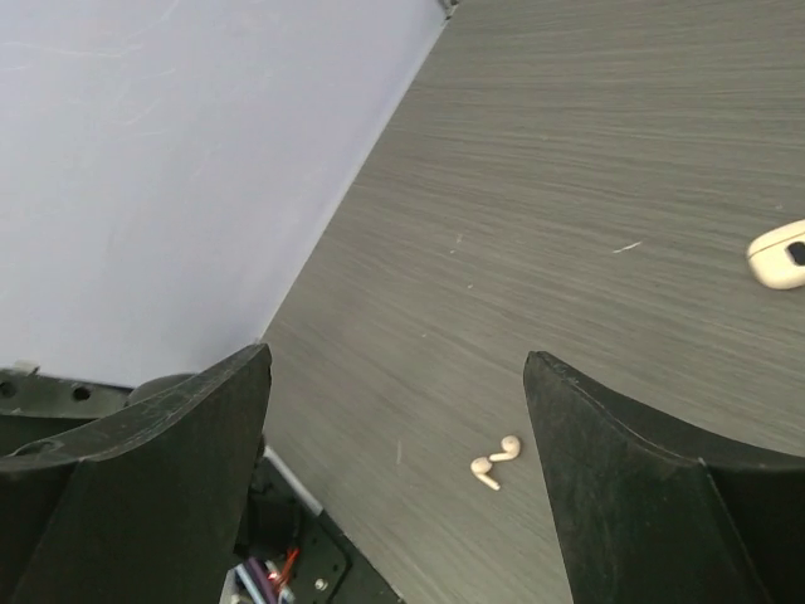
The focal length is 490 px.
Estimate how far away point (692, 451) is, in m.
0.07
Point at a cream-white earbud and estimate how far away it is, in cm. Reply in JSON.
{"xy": [482, 464], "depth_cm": 43.0}
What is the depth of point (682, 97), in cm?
46.2
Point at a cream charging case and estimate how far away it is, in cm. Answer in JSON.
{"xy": [775, 254], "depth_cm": 34.5}
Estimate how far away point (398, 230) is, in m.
0.63
